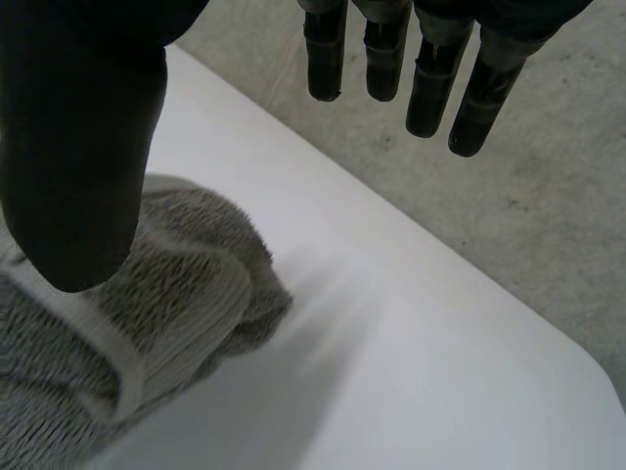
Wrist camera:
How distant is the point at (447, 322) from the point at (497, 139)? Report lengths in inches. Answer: Straight line: 10.7 inches.
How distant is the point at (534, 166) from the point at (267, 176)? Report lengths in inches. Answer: Straight line: 14.2 inches.
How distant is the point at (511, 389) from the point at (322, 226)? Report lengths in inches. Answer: Straight line: 10.3 inches.
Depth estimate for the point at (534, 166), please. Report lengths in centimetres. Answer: 52.1 centimetres, roughly.
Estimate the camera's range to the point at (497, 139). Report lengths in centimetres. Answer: Maybe 53.1 centimetres.
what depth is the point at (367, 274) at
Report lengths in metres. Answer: Looks like 0.430 metres.
